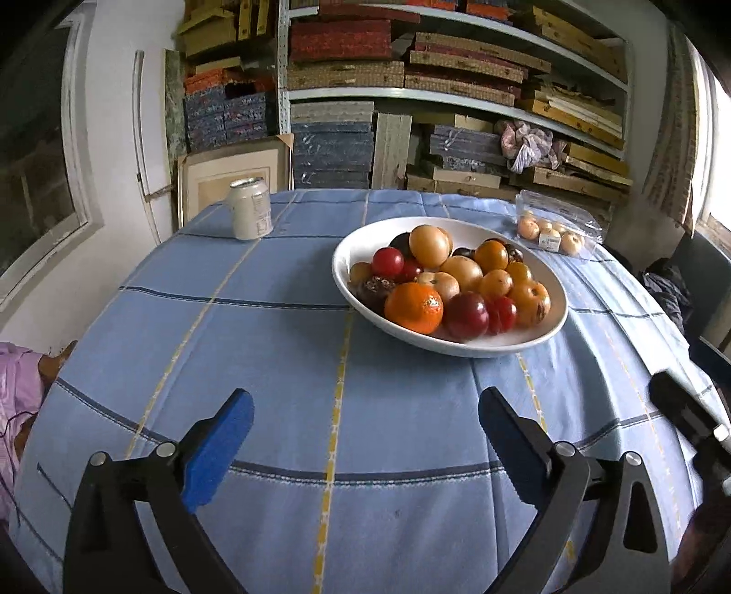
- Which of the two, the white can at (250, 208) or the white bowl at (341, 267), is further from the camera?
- the white can
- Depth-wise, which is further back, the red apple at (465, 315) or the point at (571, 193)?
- The point at (571, 193) is farther.
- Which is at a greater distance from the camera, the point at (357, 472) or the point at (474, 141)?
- The point at (474, 141), it's more distant.
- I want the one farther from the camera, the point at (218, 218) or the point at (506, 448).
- The point at (218, 218) is farther.
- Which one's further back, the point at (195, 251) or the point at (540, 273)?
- Probably the point at (195, 251).
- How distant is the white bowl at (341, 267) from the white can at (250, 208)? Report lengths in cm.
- roughly 19.7 cm
